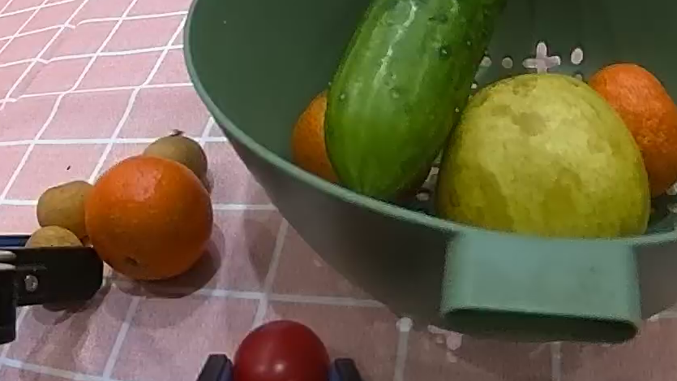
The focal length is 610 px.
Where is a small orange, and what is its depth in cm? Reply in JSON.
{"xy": [149, 218], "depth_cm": 18.7}
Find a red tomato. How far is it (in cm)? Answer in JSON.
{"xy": [280, 369], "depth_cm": 13.8}
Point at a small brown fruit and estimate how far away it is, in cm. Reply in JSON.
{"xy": [58, 207], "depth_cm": 22.2}
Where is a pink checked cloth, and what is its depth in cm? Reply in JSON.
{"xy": [58, 24], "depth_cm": 37.7}
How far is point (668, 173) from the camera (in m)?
0.17
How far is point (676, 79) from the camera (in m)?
0.20
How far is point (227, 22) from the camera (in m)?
0.19
